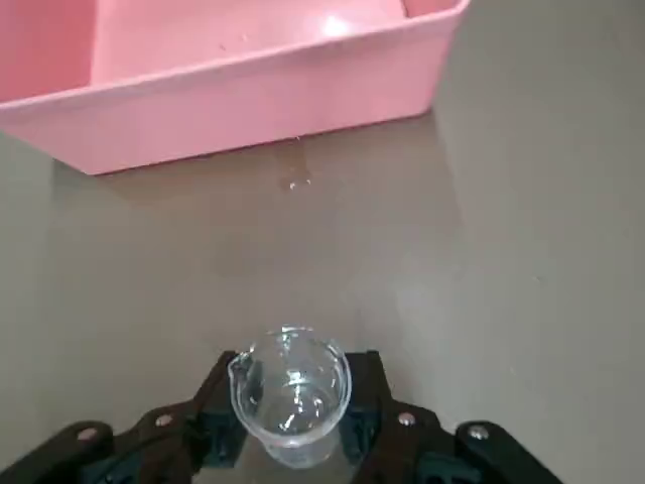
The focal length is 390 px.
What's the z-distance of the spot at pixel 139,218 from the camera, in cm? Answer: 31.9 centimetres.
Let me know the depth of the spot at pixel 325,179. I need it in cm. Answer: 30.7 centimetres.
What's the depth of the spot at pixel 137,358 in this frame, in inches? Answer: 11.2 inches.
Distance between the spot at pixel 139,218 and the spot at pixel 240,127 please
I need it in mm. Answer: 114 millimetres.
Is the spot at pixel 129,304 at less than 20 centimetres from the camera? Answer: No.
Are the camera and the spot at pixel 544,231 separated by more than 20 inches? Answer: No.
